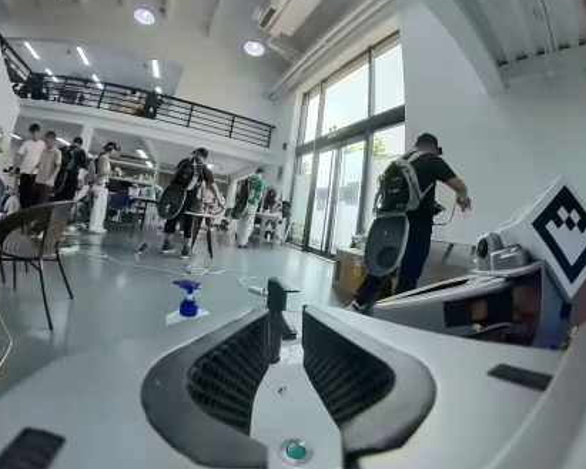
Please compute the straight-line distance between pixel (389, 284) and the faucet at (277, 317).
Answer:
225.1 cm
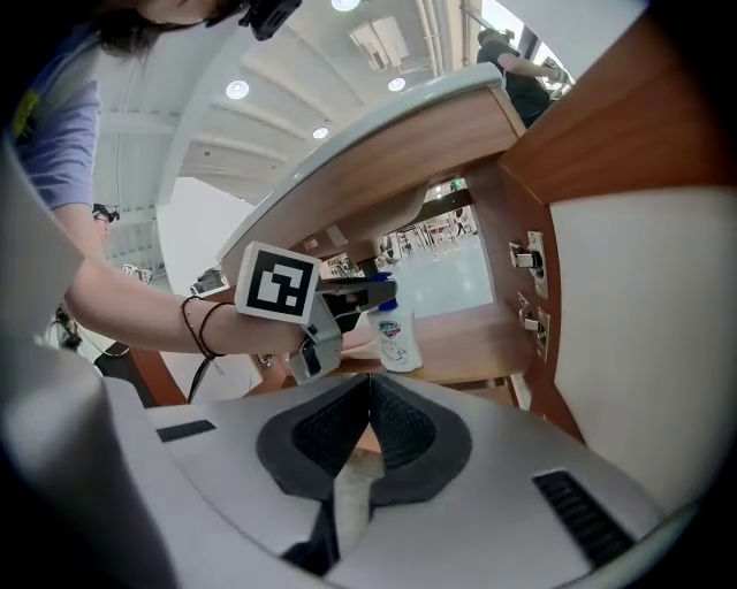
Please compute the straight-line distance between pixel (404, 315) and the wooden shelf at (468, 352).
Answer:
12.7 cm
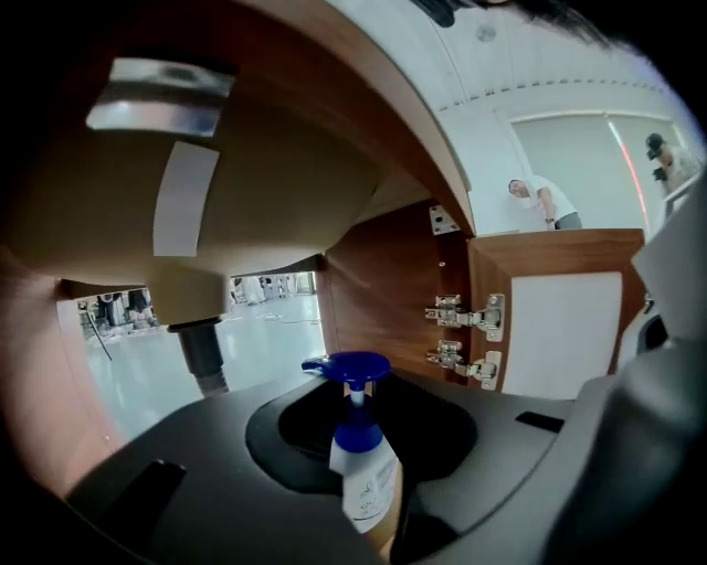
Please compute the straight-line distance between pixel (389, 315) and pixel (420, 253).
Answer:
12.9 cm
